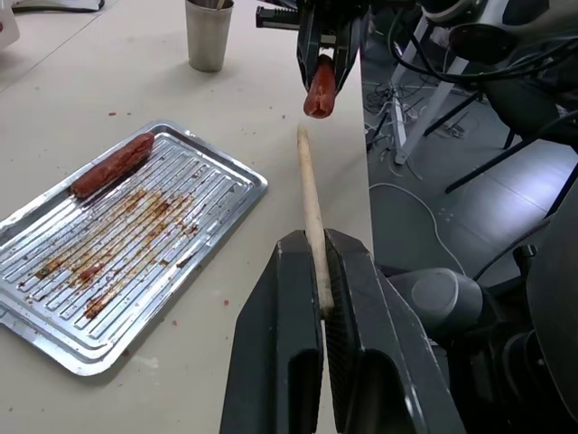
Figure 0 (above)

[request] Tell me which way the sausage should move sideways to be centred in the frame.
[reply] Right
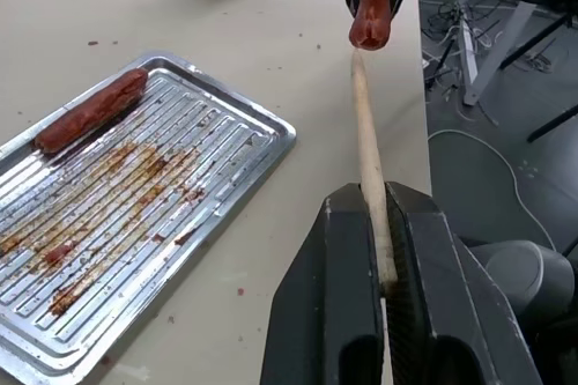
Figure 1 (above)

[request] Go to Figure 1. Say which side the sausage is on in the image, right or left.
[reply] Left
